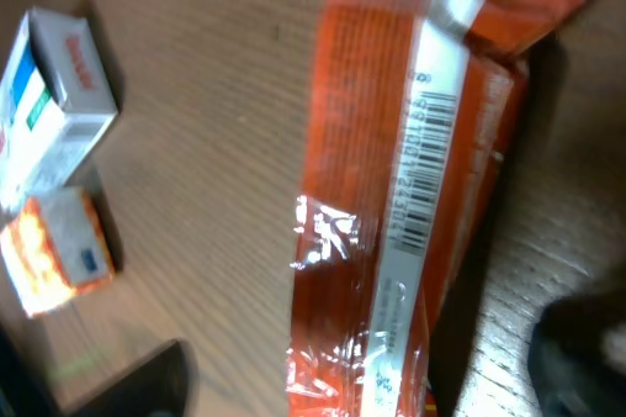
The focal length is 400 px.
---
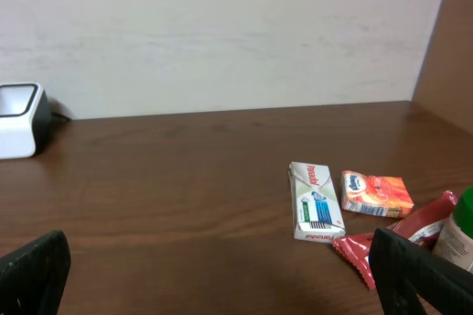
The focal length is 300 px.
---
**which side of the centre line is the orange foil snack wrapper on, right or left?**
right

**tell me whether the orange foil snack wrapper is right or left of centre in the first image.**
left

